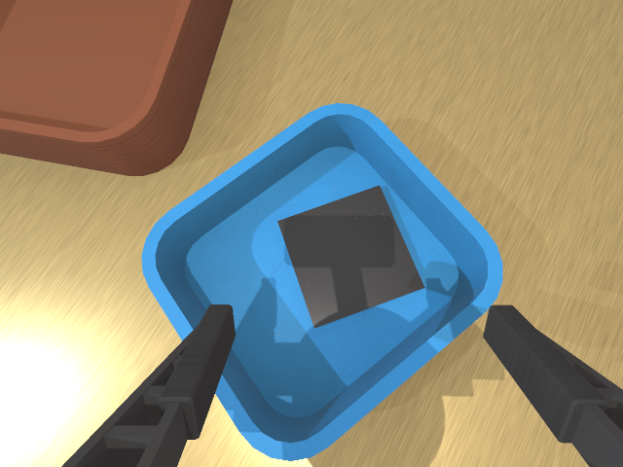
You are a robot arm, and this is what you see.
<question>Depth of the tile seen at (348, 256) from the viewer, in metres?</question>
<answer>0.172 metres.</answer>
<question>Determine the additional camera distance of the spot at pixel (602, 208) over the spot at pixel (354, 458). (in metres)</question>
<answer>0.024 metres.</answer>
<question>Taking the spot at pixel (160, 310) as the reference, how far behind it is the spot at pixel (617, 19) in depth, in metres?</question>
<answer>0.033 metres.</answer>
